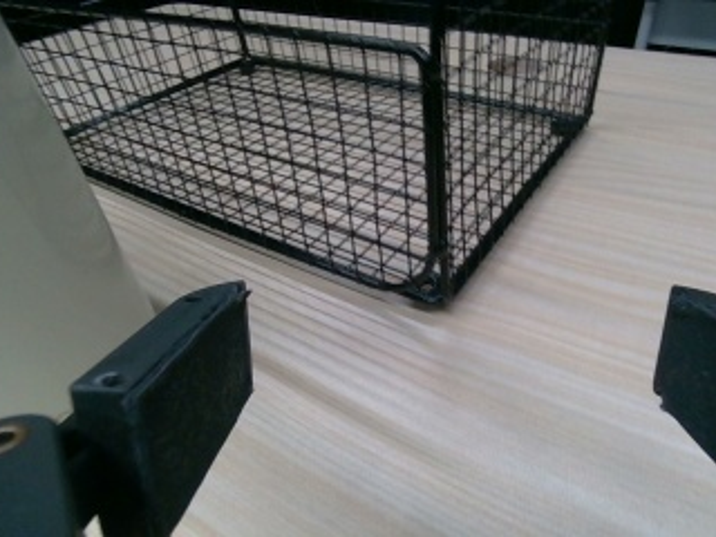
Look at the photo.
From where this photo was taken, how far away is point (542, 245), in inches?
approximately 8.7 in

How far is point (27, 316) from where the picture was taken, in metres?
approximately 0.141 m

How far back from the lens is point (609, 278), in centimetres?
approximately 19.8 cm

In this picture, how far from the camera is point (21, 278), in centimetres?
approximately 13.7 cm

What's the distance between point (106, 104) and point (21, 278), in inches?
approximately 14.0 in

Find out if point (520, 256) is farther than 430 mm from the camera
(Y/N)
N

